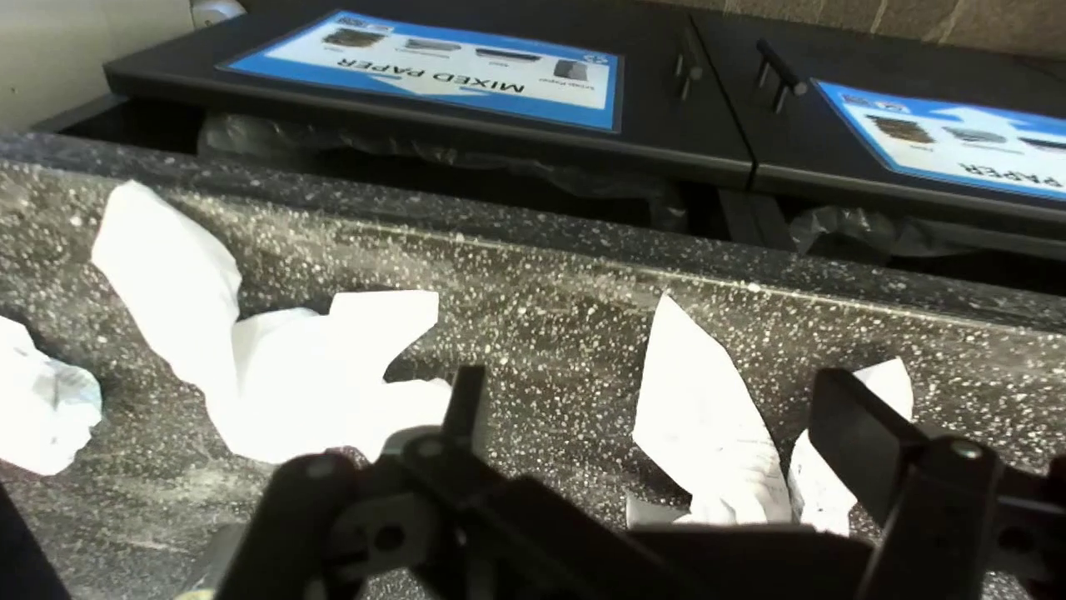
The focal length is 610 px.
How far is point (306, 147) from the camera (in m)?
0.481
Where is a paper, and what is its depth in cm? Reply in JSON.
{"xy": [701, 434], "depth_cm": 28.0}
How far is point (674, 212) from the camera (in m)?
0.455
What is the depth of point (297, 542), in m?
0.088
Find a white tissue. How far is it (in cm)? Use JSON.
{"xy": [50, 390], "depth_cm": 31.0}
